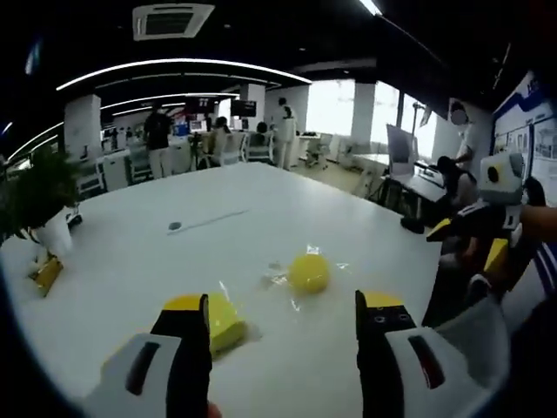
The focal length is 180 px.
Relative to the camera, the white desk at (157, 261) sits at a depth of thirty-four centimetres.
Between pixel (228, 59) and the yellow silicone block at (224, 320), the greater distance from the camera belongs to pixel (228, 59).
The straight-line distance between the yellow silicone block at (224, 320) and the white desk at (157, 261) is twenty-four centimetres.
